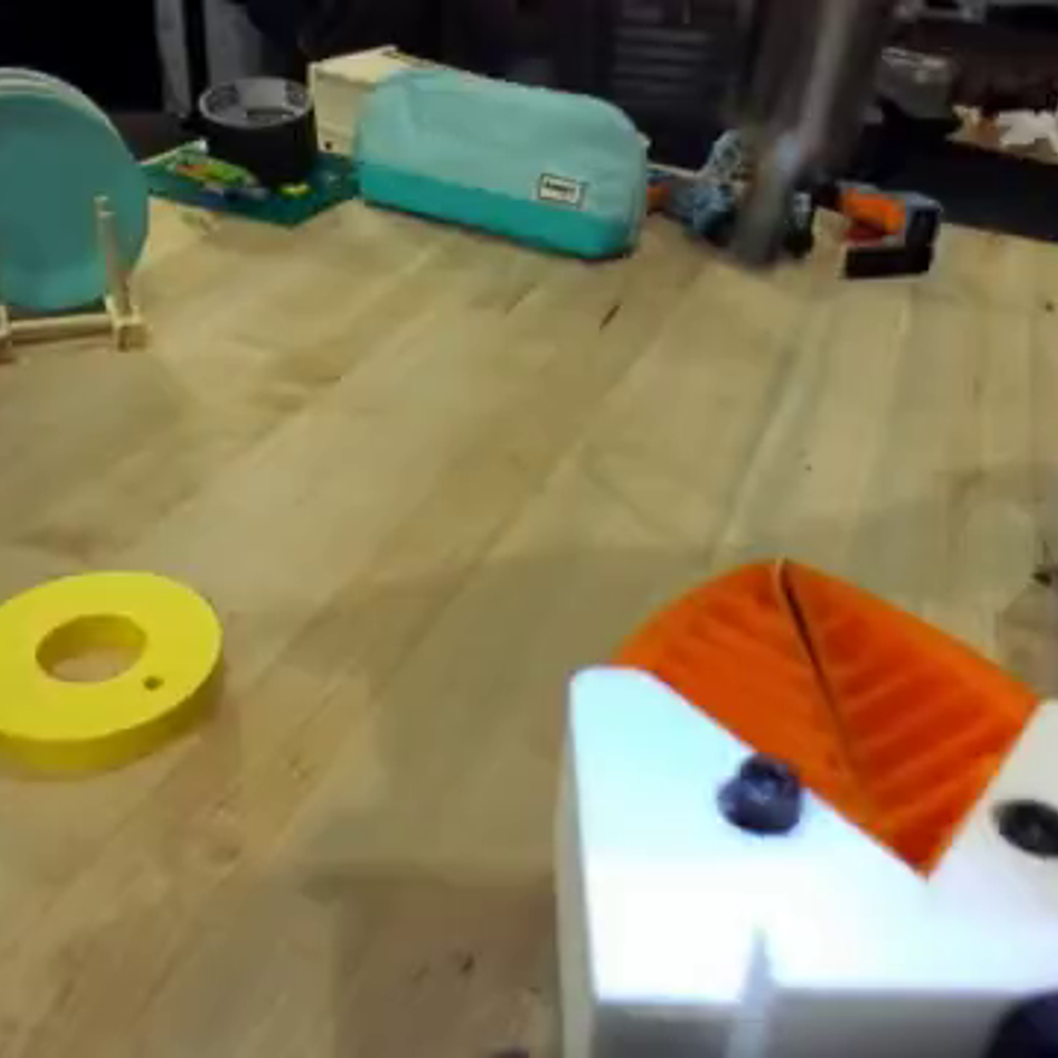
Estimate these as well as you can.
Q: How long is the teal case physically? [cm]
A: 21.9
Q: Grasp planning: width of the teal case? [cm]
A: 10.2
